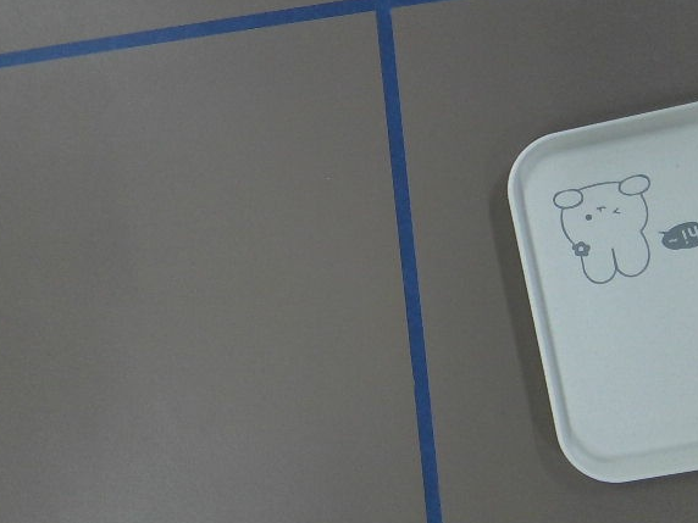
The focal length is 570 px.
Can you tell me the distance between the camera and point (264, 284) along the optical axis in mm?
385

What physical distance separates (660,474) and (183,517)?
0.31 meters

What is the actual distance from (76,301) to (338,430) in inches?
8.06

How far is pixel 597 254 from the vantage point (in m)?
0.36

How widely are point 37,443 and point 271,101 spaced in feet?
0.96

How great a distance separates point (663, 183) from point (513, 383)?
15.8cm

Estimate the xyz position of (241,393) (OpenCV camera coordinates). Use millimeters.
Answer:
(-74, 90, 387)

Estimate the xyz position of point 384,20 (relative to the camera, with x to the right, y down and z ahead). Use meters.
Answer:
(0.024, -0.160, 0.376)

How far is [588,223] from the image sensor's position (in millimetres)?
365

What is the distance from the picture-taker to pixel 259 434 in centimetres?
38.6

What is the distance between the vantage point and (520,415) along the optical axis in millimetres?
372

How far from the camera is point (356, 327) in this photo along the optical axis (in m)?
0.38

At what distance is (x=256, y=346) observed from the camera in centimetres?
38.6

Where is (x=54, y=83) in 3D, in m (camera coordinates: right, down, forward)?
(-0.208, -0.126, 0.395)

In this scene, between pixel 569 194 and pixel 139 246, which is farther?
pixel 139 246

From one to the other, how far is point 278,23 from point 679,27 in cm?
25.6

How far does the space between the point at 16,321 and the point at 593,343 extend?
39.5 cm

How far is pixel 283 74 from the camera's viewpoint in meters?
0.38

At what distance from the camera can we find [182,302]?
0.39 meters

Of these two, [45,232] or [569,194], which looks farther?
[45,232]
